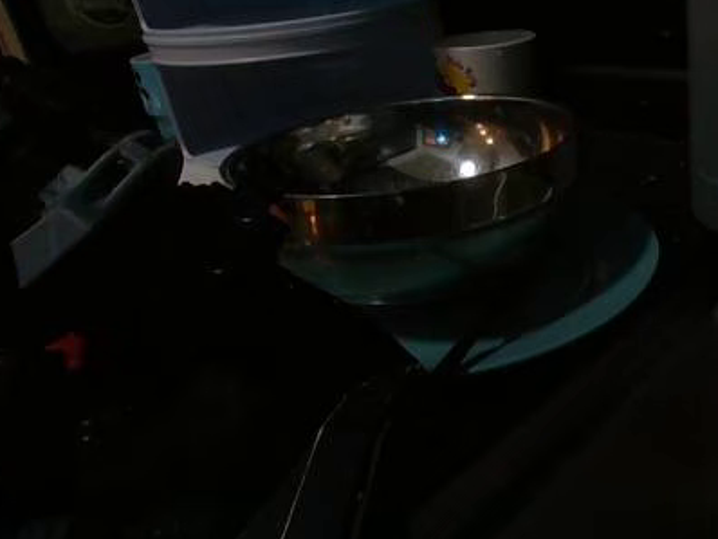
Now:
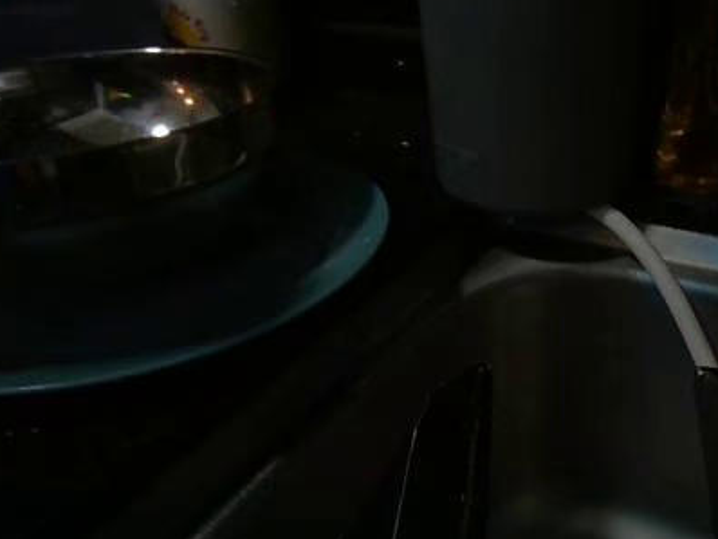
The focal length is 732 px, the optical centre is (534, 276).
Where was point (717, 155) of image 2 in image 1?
out of view
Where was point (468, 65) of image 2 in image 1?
out of view
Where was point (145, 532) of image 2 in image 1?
[460, 511]
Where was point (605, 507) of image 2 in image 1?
out of view
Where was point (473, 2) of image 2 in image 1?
out of view
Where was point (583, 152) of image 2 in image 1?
out of view
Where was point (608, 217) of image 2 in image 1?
out of view
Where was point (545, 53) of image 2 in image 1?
out of view
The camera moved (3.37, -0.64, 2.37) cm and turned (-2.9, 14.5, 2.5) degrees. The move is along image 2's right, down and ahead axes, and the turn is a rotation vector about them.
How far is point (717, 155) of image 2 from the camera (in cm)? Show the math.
Match in image 1: out of view, so can't triangulate
Estimated depth ≈ 37.8 cm
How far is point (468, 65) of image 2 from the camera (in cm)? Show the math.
Match in image 1: out of view, so can't triangulate
Estimated depth ≈ 34.0 cm
